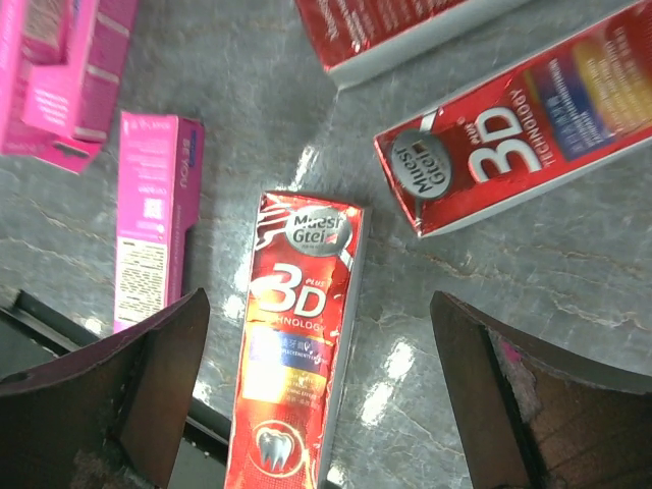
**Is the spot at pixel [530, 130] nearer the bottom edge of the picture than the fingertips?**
No

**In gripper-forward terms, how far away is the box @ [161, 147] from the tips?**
111 millimetres

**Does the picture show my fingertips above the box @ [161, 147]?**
No

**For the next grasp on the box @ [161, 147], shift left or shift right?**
Left

